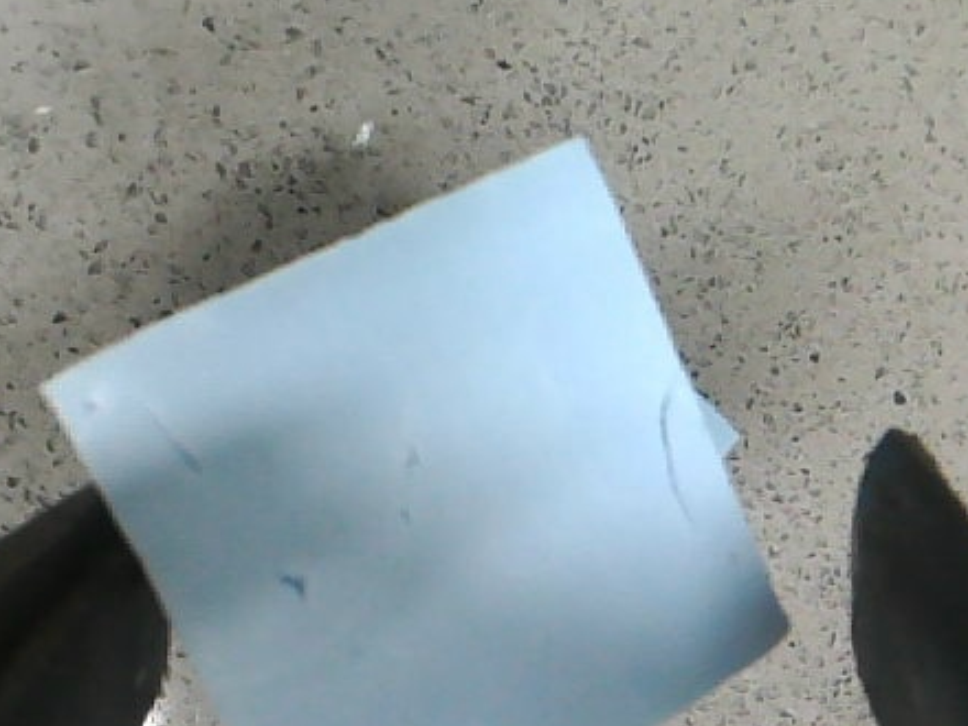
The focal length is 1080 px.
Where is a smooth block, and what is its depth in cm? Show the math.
Position in the image: (412, 478)
Edge pixels: (190, 653), (692, 389)
Size in pixels = √((692 − 190)² + (653 − 389)²) = 567 px
Real size ≈ 5.6 cm
Distance from the camera = focal length × real size / size in pixels = 1080 × 5.6 / 567 = 10.7 cm
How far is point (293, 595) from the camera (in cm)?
10.2
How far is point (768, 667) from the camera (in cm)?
24.2
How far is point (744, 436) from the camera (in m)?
0.244
